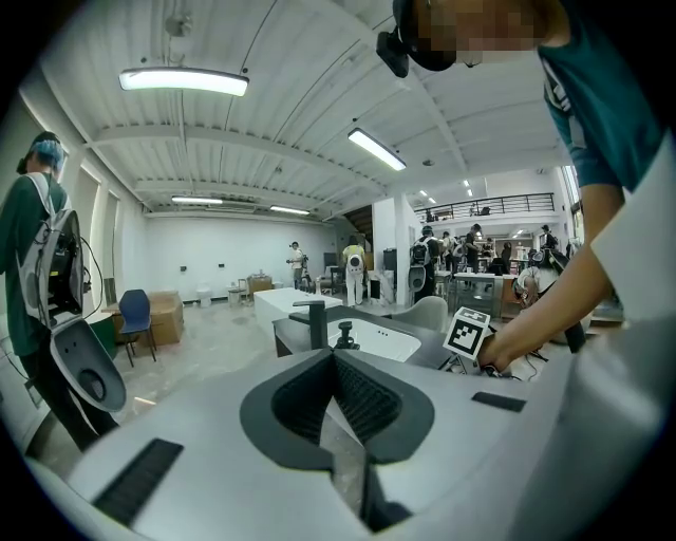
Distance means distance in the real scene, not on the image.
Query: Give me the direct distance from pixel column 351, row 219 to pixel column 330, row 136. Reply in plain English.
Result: I'd say 345 cm.
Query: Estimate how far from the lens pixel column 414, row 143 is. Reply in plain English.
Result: Estimated at 210 cm.
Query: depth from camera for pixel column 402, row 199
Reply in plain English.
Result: Close to 358 cm.
